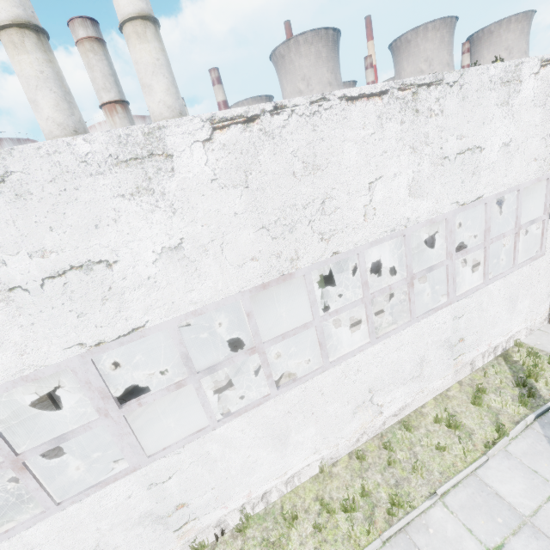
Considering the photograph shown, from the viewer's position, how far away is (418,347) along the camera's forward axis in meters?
7.15

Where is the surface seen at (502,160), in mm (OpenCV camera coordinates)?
(5534, -2793, 6695)

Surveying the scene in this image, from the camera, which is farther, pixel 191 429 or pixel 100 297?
pixel 191 429

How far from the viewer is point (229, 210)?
4.45 metres

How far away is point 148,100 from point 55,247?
21103mm

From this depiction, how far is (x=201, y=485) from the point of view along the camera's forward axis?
552cm

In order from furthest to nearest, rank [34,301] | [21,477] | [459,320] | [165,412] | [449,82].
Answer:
[165,412], [459,320], [449,82], [21,477], [34,301]

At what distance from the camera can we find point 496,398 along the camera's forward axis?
7168 mm

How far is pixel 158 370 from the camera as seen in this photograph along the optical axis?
40.5ft

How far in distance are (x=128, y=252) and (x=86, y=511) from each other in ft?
15.0

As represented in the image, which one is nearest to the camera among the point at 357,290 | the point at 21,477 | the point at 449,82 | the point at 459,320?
the point at 21,477

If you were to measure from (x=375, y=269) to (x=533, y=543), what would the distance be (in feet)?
36.5

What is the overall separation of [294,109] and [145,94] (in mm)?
20680

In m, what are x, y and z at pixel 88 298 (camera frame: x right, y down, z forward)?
(-2.69, 0.34, 3.98)

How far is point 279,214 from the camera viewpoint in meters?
4.80

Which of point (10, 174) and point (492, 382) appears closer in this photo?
point (10, 174)

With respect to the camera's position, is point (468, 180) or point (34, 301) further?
point (468, 180)

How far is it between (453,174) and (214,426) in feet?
24.3

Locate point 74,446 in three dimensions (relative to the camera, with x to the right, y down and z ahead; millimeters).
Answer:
(-6829, 5835, 9359)

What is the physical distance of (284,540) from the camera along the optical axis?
5688mm

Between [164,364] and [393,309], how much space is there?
401 inches

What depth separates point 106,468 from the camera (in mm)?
8227

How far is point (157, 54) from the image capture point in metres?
18.9
